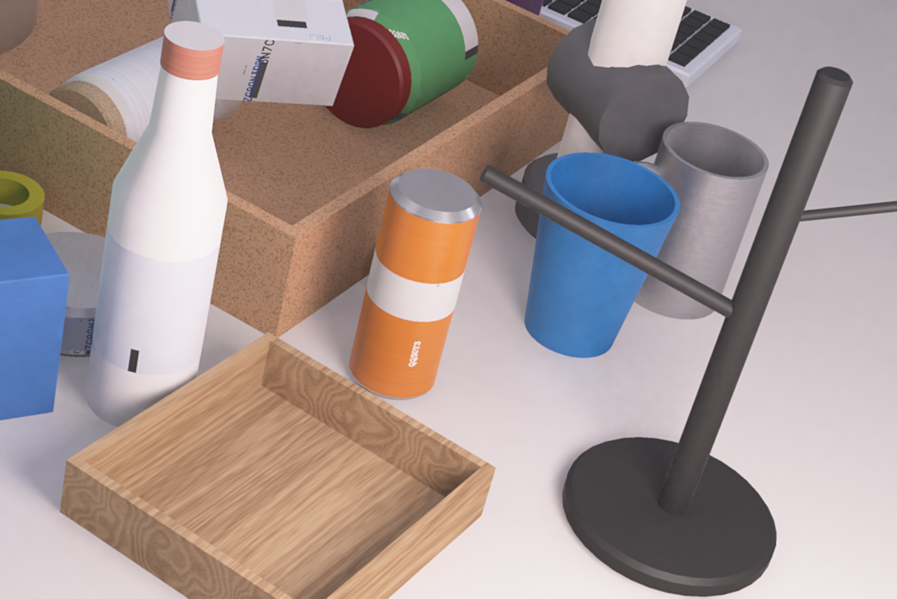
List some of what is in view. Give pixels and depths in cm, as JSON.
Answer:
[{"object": "cup", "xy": [580, 272], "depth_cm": 110.9}, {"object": "can", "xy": [413, 283], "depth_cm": 102.4}]

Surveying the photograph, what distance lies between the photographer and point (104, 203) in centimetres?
112.8

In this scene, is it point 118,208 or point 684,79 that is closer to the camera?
point 118,208

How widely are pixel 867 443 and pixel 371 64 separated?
43.4 centimetres

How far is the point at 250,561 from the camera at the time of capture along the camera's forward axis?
0.93 meters

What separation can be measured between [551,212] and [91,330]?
11.14 inches

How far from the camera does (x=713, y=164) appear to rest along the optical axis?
1.23m

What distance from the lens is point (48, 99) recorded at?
3.687 ft

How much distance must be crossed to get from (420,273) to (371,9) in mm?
338

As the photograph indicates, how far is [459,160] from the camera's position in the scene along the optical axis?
122.4 centimetres

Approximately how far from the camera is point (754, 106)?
59.42 inches

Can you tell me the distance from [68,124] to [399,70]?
10.30 inches

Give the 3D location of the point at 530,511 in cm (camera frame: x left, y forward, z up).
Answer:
(-4.6, 101.9, -11.9)

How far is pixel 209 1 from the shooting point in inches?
46.69

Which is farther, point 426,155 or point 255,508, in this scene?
point 426,155

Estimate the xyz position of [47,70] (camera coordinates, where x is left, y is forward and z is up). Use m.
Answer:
(0.287, 1.298, 0.164)

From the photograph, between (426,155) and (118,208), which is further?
(426,155)

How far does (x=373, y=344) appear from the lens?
1055mm
